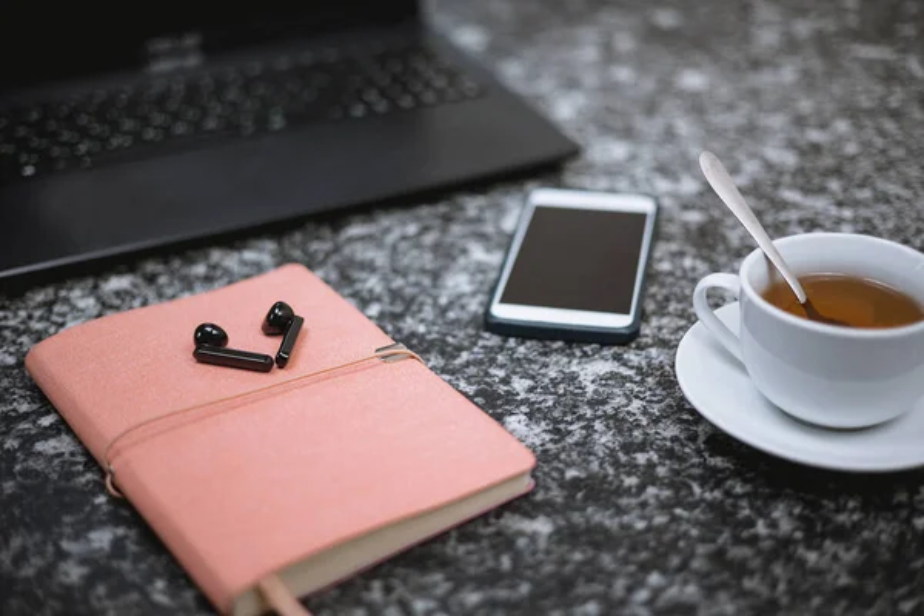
<question>What distance is the notebook elastic band at pixel (381, 354) from the camera at? Measure in inches.</question>
<answer>27</answer>
<question>i need the depth for the cup handle at pixel (712, 316)
Measure in inches.</question>
<answer>27</answer>
<question>Camera distance of the smartphone at pixel (576, 267)? Measure in inches.</question>
<answer>30</answer>
<question>Ignore everything else; how wide is the smartphone at pixel (576, 267)? Measure in inches.</question>
<answer>3</answer>
<question>The notebook elastic band at pixel (381, 354): how long? Measure in inches.</question>
<answer>6</answer>
<question>How far is the metal spoon at pixel (755, 230) from where the picture was taken? Measure in inches.</question>
<answer>26</answer>
